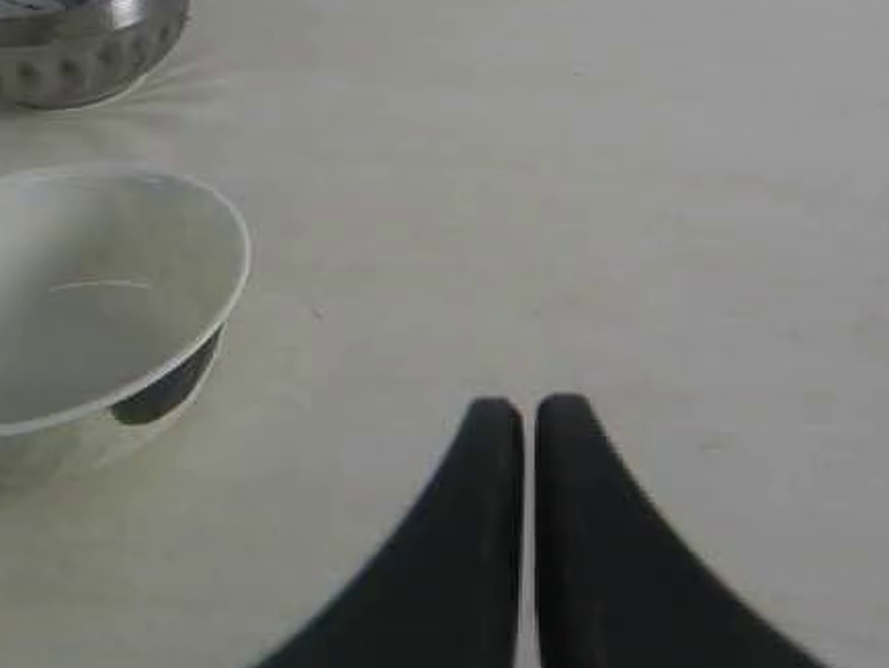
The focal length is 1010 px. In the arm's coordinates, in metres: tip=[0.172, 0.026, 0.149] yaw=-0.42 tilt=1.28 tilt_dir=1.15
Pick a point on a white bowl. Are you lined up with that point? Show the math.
White bowl: pixel (54, 308)
Going straight down, the gripper lands: below the picture
Gap right in the picture ~ -0.174 m
Gap up in the picture ~ 0.205 m
Picture right, in the arm's axes = (cos(yaw), sin(yaw)) = (cos(-0.42), sin(-0.42)) = (0.913, -0.408)
Picture up, in the arm's axes = (-sin(yaw), cos(yaw)) = (0.408, 0.913)
Move = gap right * picture right + gap up * picture up = -0.174 * (0.913, -0.408) + 0.205 * (0.408, 0.913) = (-0.075, 0.258) m
New position = tip + move = (0.172, 0.026) + (-0.075, 0.258) = (0.097, 0.284) m
Length of the move = sqrt((-0.075)**2 + 0.258**2) = 0.269 m
Lined up (within 0.02 m)? 0.269 >= 0.02, so no
